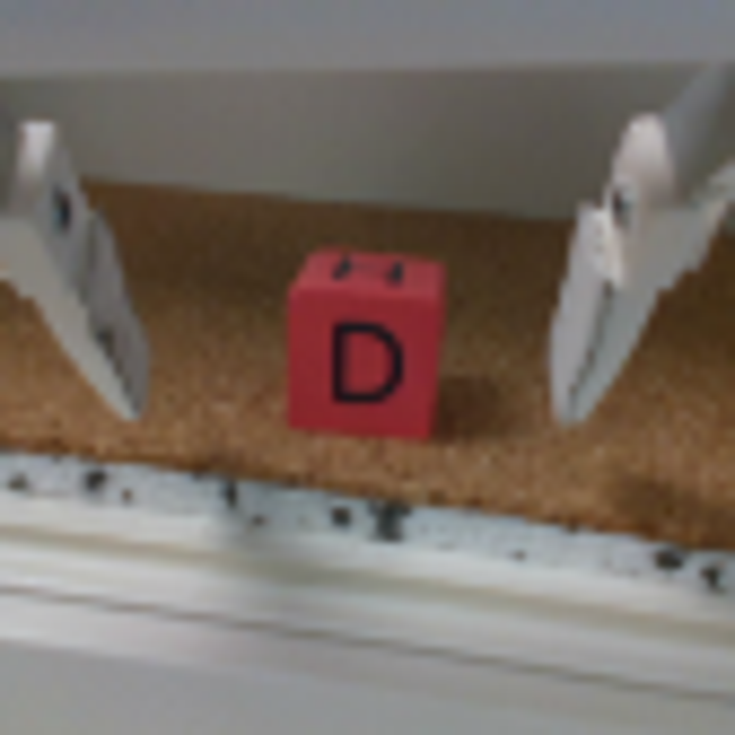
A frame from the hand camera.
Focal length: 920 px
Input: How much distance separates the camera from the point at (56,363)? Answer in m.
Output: 0.247 m.
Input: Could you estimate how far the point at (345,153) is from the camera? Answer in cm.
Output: 48.7 cm.
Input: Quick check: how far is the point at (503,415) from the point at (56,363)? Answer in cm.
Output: 11.9 cm.
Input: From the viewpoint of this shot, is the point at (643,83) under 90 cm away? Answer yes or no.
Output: Yes.
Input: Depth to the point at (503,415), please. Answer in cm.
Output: 22.8 cm.
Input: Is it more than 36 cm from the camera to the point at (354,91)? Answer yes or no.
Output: Yes.
